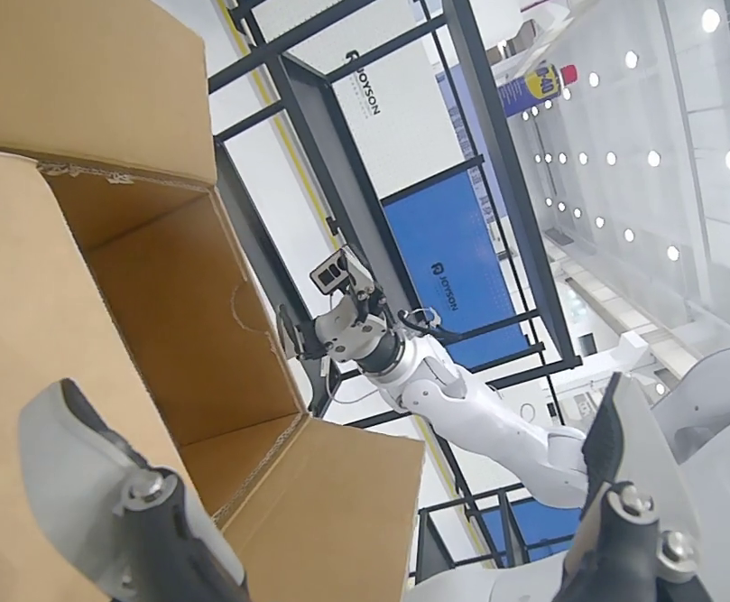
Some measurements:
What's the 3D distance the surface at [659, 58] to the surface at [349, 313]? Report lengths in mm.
Close to 5951 millimetres.
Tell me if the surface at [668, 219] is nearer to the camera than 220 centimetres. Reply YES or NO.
NO
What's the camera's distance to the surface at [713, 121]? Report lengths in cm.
It's roughly 431.9 centimetres from the lens.
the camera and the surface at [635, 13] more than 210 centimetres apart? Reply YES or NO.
YES
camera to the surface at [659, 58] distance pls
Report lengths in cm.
The surface at [659, 58] sits about 467.4 centimetres away.
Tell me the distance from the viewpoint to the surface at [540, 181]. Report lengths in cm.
It's about 630.3 centimetres away.
